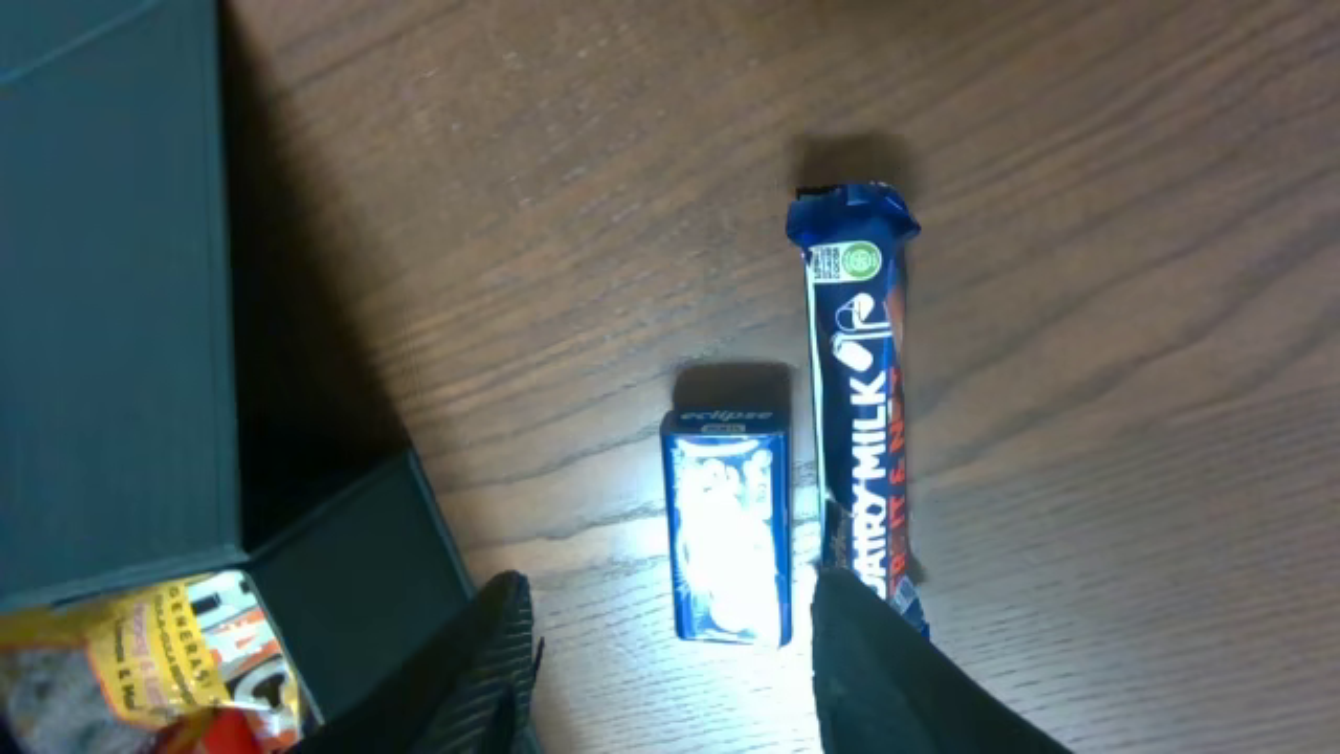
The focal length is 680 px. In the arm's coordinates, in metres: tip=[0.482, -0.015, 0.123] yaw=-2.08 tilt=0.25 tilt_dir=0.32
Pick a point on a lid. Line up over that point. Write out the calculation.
Lid: at (118, 417)
Going straight down, the gripper lands at: (740, 378)
Gap right in the image ≈ -0.180 m
Gap up in the image ≈ -0.006 m
Image right, in the arm's axes = (cos(yaw), sin(yaw)) = (cos(-2.08), sin(-2.08)) = (-0.487, -0.873)
Image up, in the arm's axes = (-sin(yaw), cos(yaw)) = (0.873, -0.487)
Move = gap right × image right + gap up × image up = -0.180 × (-0.487, -0.873) + (-0.006) × (0.873, -0.487) = (0.082, 0.160) m
Goal = tip + move = (0.482, -0.015) + (0.082, 0.160) = (0.564, 0.145) m
Length of the move = √(0.082² + 0.160²) = 0.180 m
Lined up before moving (within 0.02 m)? 0.180 ≥ 0.02, so no
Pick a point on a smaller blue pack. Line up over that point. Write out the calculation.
Smaller blue pack: at (723, 447)
Going straight down, the gripper lands at: (740, 378)
Gap right in the image ≈ -0.003 m
Gap up in the image ≈ -0.015 m
Image right, in the arm's axes = (cos(yaw), sin(yaw)) = (cos(-2.08), sin(-2.08)) = (-0.487, -0.873)
Image up, in the arm's axes = (-sin(yaw), cos(yaw)) = (0.873, -0.487)
Move = gap right × image right + gap up × image up = -0.003 × (-0.487, -0.873) + (-0.015) × (0.873, -0.487) = (-0.012, 0.010) m
Goal = tip + move = (0.482, -0.015) + (-0.012, 0.010) = (0.470, -0.005) m
Length of the move = √((-0.012)² + 0.010²) = 0.016 m
Lined up before moving (within 0.02 m)? 0.016 < 0.02, so yes
